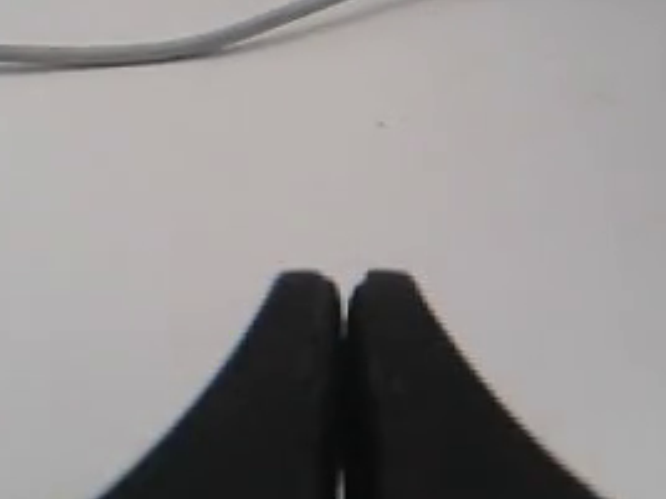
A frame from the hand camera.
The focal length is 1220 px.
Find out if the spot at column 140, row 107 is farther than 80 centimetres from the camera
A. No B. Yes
A.
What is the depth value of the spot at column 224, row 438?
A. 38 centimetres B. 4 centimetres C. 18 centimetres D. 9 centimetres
D.
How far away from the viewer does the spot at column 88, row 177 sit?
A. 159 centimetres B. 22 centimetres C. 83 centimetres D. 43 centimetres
D.
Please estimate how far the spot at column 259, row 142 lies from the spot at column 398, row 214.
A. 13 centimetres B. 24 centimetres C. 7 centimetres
C.
